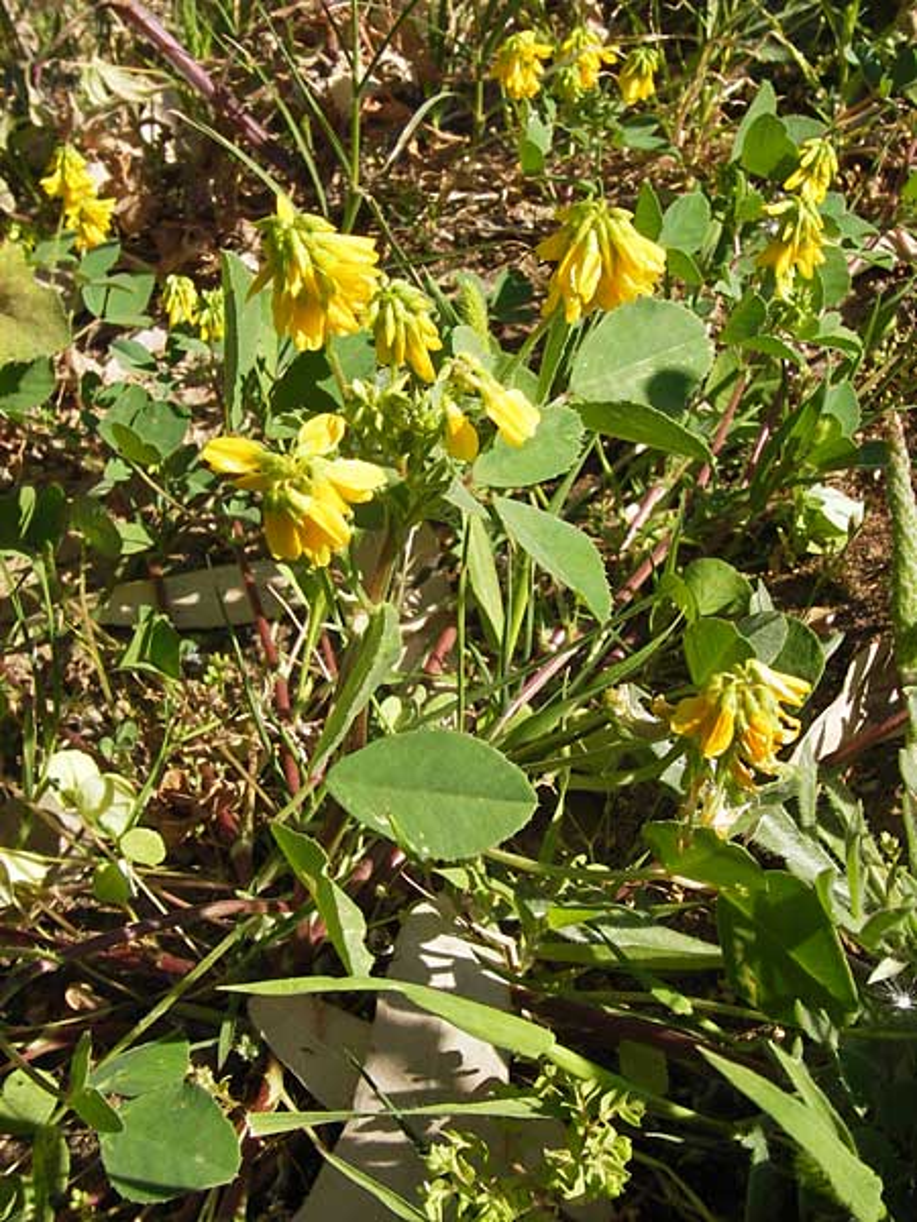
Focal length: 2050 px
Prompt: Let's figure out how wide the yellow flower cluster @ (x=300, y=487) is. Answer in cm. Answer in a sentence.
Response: My estimate is 2.2 cm.

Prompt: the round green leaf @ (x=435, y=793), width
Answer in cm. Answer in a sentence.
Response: It's about 1.9 cm across.

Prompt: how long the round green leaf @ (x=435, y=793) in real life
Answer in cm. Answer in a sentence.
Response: I'd say 3.1 cm.

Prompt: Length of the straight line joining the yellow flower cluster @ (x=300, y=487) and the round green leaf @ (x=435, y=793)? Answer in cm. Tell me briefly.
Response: Around 5.1 cm.

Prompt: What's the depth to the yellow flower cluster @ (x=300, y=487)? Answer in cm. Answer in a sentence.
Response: Its depth is about 28.8 cm.

